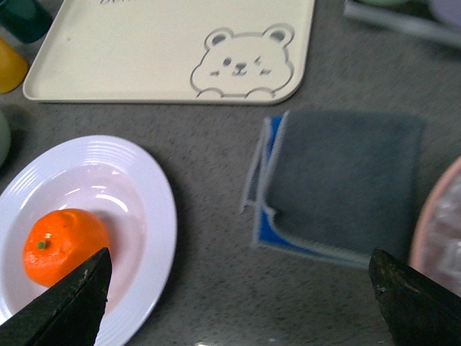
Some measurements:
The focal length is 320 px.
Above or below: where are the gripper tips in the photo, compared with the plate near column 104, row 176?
below

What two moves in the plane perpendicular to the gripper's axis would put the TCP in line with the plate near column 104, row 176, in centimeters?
12.1 left; 8.9 down

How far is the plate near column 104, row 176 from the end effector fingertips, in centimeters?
26.5

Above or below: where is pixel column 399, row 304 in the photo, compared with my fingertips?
below

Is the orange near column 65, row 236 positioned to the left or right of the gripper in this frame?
left

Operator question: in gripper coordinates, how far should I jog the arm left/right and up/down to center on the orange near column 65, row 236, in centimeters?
13.0 left; 10.1 down

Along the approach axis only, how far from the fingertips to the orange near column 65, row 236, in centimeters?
13.2

